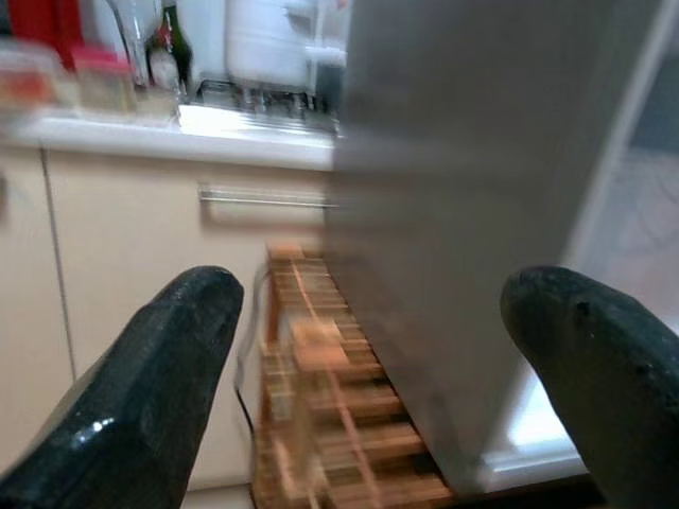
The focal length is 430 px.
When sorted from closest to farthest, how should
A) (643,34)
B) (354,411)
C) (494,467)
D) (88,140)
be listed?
1. (643,34)
2. (494,467)
3. (354,411)
4. (88,140)

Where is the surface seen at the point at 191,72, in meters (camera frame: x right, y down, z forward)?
(-0.303, -0.364, 0.900)

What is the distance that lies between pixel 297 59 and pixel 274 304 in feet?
1.599

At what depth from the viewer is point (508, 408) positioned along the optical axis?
0.799ft

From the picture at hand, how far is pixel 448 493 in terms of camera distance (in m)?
0.301

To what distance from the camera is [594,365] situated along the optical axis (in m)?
0.072

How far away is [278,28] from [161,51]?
266 millimetres

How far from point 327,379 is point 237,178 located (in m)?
0.309

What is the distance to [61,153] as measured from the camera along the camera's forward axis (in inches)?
20.31

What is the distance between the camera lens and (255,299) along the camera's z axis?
0.658m

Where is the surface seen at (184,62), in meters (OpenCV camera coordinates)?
(-0.322, -0.391, 0.910)

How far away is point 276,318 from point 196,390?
604 mm

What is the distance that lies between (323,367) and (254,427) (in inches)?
17.55

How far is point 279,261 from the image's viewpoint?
60.5 cm

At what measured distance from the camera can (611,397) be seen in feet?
0.226

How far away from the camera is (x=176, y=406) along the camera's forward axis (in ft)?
0.217

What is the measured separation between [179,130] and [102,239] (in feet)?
0.601

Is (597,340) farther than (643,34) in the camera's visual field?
No

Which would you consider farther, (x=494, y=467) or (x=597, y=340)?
(x=494, y=467)

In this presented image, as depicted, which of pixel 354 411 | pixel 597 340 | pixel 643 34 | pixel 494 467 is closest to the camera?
pixel 597 340

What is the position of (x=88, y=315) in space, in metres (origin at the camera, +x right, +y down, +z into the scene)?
(-0.355, 0.099, 0.615)

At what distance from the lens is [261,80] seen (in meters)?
0.832
